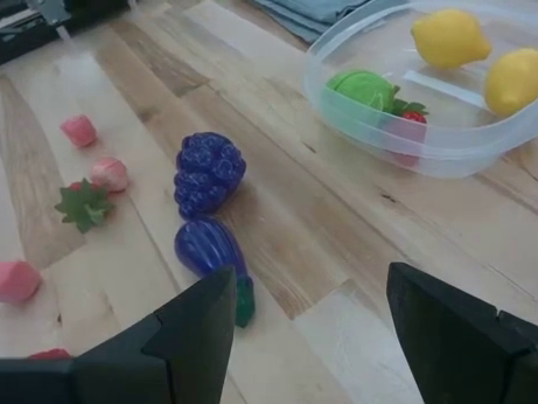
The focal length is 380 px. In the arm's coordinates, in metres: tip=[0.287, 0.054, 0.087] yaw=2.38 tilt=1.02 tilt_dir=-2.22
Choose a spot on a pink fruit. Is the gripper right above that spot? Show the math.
Pink fruit: at (12, 279)
Where the gripper would land: (335, 375)
Gap right in the image ≈ -0.206 m
Gap up in the image ≈ 0.062 m
Image right, in the arm's axes = (cos(yaw), sin(yaw)) = (cos(2.38), sin(2.38)) = (-0.724, 0.690)
Image up, in the arm's axes = (-sin(yaw), cos(yaw)) = (-0.690, -0.724)
Move = gap right × image right + gap up × image up = -0.206 × (-0.724, 0.690) + 0.062 × (-0.690, -0.724) = (0.106, -0.187) m
Target = tip + move = (0.287, 0.054) + (0.106, -0.187) = (0.393, -0.133) m
Distance to move = √(0.106² + (-0.187)²) = 0.215 m
Lined up (within 0.02 m)? 0.215 ≥ 0.02, so no
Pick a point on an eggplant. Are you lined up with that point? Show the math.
Eggplant: at (207, 246)
Where the gripper would land: (335, 375)
Gap right in the image ≈ -0.068 m
Gap up in the image ≈ 0.068 m
Image right, in the arm's axes = (cos(yaw), sin(yaw)) = (cos(2.38), sin(2.38)) = (-0.724, 0.690)
Image up, in the arm's axes = (-sin(yaw), cos(yaw)) = (-0.690, -0.724)
Move = gap right × image right + gap up × image up = -0.068 × (-0.724, 0.690) + 0.068 × (-0.690, -0.724) = (0.002, -0.096) m
Target = tip + move = (0.287, 0.054) + (0.002, -0.096) = (0.289, -0.042) m
Distance to move = √(0.002² + (-0.096)²) = 0.096 m
Lined up (within 0.02 m)? 0.096 ≥ 0.02, so no
